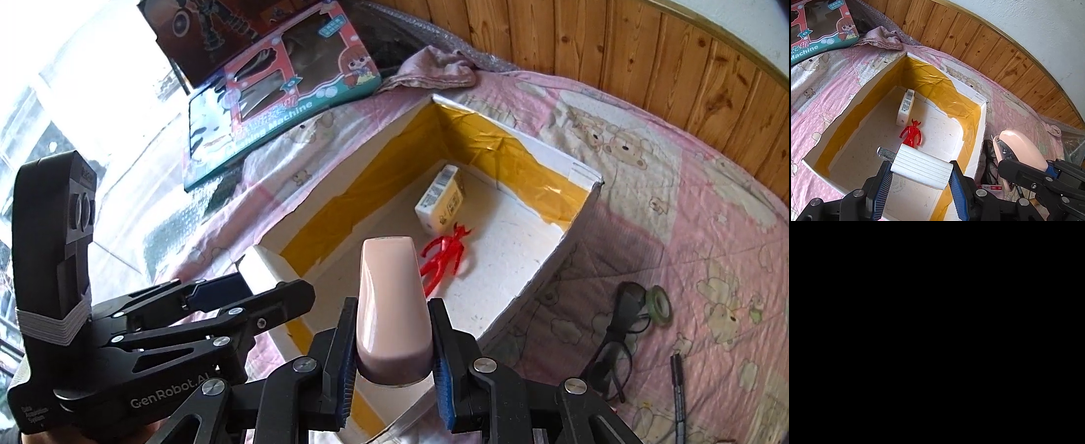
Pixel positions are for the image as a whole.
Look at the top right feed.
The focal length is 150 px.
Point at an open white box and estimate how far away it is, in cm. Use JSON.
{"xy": [981, 116], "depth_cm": 31.5}
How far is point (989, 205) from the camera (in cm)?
6.5
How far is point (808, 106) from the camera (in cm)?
29.8
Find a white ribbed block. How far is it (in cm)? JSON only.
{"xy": [923, 169], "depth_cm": 10.2}
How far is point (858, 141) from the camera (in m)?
0.303
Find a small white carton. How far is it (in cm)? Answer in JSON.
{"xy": [905, 107], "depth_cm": 31.9}
